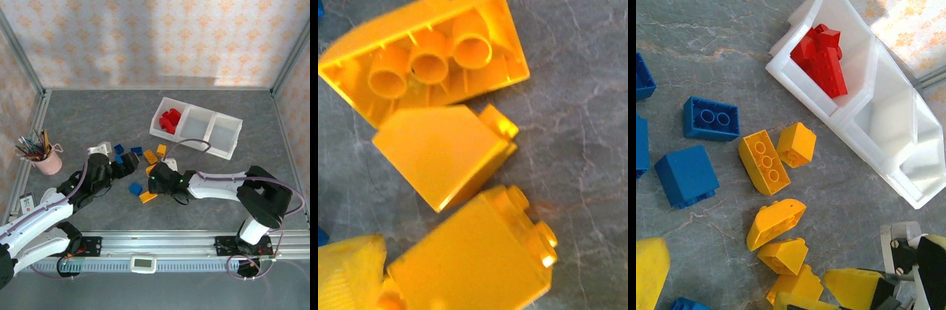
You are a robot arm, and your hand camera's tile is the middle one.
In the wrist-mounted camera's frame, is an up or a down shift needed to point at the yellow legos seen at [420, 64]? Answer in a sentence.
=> The answer is up.
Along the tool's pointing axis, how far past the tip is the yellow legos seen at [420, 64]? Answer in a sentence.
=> That'd be 2.9 cm.
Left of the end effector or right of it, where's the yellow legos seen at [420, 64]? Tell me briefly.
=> Left!
